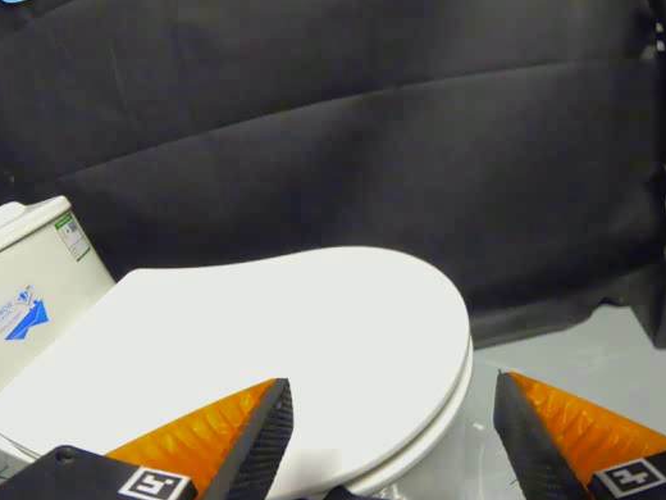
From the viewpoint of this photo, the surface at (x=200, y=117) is 663 mm away.
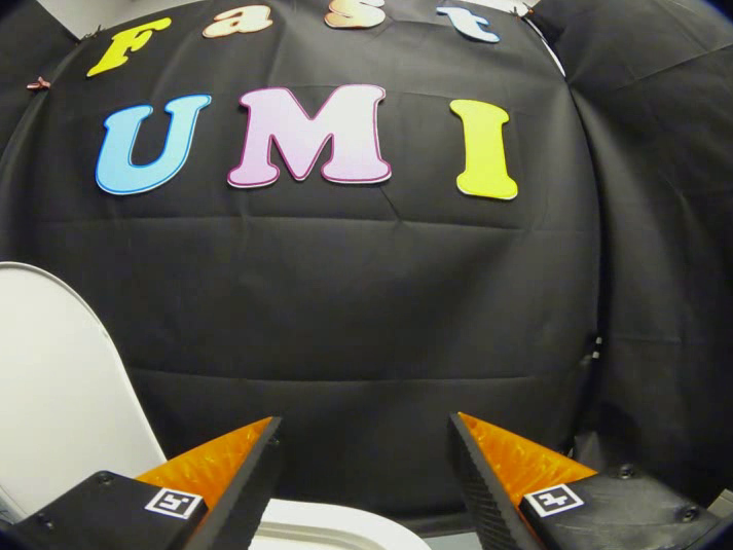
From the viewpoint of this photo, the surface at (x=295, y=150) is 701 mm away.
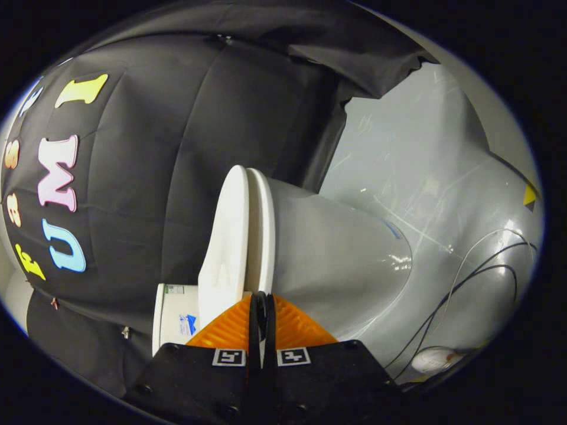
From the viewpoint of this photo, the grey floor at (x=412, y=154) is 439 mm away.
